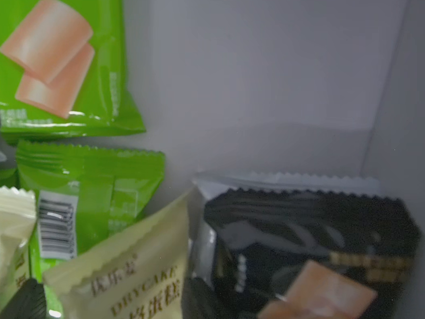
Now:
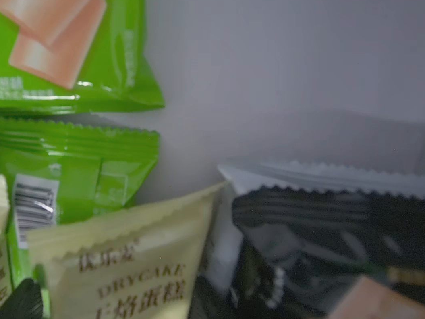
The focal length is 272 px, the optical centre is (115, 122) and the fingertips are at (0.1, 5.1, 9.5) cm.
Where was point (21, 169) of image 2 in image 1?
[44, 186]
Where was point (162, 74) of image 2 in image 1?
[143, 104]
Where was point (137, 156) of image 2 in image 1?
[146, 173]
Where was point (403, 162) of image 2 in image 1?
[350, 165]
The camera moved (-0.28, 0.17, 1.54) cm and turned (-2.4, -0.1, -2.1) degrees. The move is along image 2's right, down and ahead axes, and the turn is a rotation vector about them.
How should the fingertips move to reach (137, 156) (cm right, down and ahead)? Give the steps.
Match in image 1: (146, 173)
Lens distortion: small
With the camera's turn undone = (146, 173) rotated by (2.4, 0.1, 2.1) degrees = (145, 162)
Shift in x = 145 - 137 = 8 px, too small to triangulate
Depth ≈ 8.1 cm
Right of the camera = (x - centre x) * depth / focal length = (137 - 115) * 8.1 / 272 = 0.7 cm
Down from the camera = (y - centre y) * depth / focal length = (156 - 122) * 8.1 / 272 = 1.0 cm
Offset = (right, down, depth) - fingertips = (0.7, 1.0, 8.1) - (0.1, 5.1, 9.5) = (0.6, -4.1, -1.4) cm
If I closed now, would that point be between the fingertips? no
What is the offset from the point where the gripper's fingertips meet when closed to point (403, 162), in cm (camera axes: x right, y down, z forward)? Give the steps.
Match in image 1: (350, 165)
Lens distortion: small
With the camera's turn undone = (350, 165) rotated by (2.4, 0.1, 2.1) degrees = (348, 162)
Shift in x = 348 - 403 = -55 px
Pixels from centre = 348 - 115 = 233 px
Depth = (focal length * move right - pixels from centre * move ahead) / shift = (272 * (-0.28) - 233 * 1.54) / (-55) = (-76.16 - 358.82) / (-55) = -434.98 / (-55) = 7.9 cm
Right of the camera = (x - centre x) * depth / focal length = (403 - 115) * 7.9 / 272 = 8.4 cm
Down from the camera = (y - centre y) * depth / focal length = (162 - 122) * 7.9 / 272 = 1.2 cm
Offset = (right, down, depth) - fingertips = (8.4, 1.2, 7.9) - (0.1, 5.1, 9.5) = (8.3, -3.9, -1.6) cm
If I closed now, would that point be between the fingertips? no
